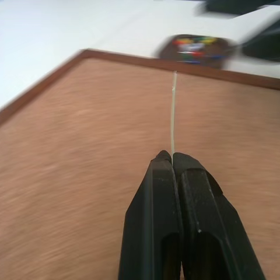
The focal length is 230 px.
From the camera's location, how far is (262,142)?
178mm

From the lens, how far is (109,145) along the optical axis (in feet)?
0.640

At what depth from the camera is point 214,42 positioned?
324mm

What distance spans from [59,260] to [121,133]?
0.353ft

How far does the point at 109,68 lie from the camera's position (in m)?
0.296

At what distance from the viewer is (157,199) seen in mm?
62

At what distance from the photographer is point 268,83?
23.3 cm

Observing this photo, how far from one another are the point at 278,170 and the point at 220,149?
0.043m

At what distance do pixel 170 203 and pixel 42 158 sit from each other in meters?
0.158

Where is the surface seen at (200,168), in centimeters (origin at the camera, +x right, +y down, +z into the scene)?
(2.1, 1.0, 7.7)

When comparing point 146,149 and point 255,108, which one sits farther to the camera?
point 255,108

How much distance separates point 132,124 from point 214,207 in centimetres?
15.6

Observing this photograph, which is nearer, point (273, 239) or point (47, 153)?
point (273, 239)

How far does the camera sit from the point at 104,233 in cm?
14.1

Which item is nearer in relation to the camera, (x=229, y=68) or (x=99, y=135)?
(x=99, y=135)

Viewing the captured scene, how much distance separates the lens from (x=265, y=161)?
164 mm

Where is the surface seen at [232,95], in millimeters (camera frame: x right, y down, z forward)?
(95, -45, 228)
